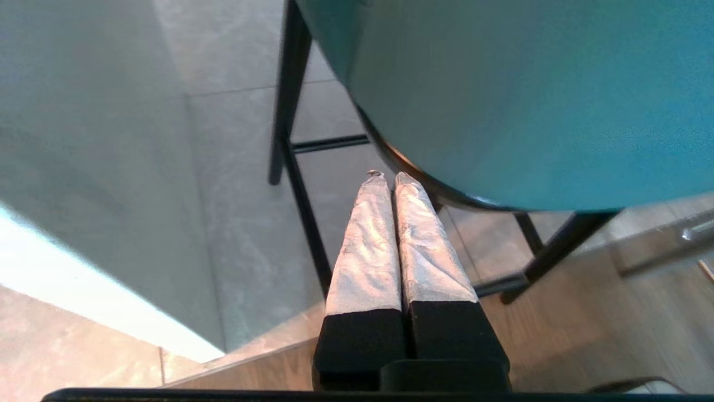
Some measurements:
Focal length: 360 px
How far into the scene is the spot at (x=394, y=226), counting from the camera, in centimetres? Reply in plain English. That's 11.1 centimeters.
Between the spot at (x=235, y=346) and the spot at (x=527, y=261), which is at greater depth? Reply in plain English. Probably the spot at (x=527, y=261).
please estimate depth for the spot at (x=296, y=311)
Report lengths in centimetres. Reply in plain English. It's 67.0 centimeters away.
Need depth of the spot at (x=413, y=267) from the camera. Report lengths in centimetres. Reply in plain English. I'd estimate 9.1 centimeters.
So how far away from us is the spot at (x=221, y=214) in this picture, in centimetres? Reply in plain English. That's 73.4 centimeters.
